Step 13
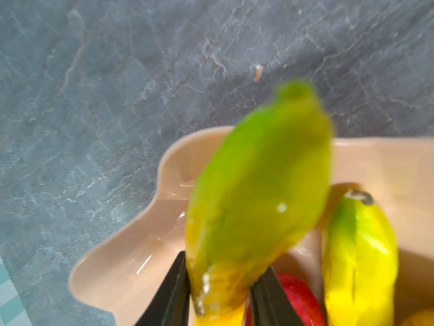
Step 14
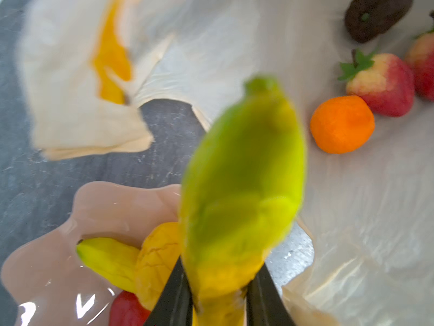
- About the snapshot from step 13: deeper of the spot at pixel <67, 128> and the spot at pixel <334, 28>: the spot at pixel <67, 128>
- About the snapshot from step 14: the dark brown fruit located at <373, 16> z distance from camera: 0.200m
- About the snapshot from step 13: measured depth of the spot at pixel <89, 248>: 0.199m
